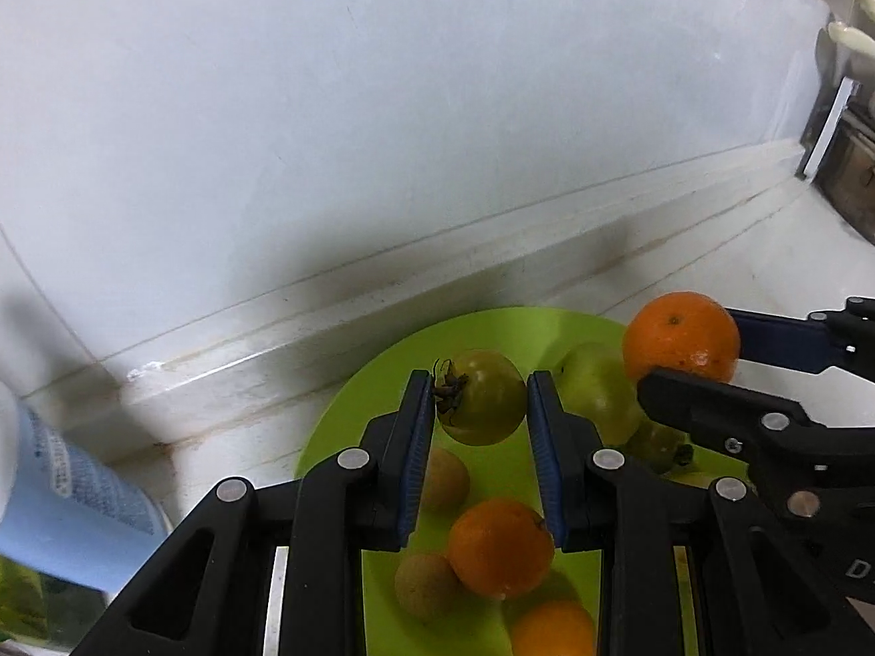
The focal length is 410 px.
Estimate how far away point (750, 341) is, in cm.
12.6
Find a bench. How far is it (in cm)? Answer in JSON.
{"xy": [786, 259], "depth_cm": 30.6}
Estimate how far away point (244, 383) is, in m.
0.169
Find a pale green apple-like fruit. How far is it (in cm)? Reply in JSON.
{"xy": [600, 399], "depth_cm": 15.5}
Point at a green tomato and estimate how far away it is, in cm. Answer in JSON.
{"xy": [483, 404], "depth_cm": 11.0}
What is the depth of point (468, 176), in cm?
18.3
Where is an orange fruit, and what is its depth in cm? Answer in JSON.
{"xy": [500, 546], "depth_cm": 11.8}
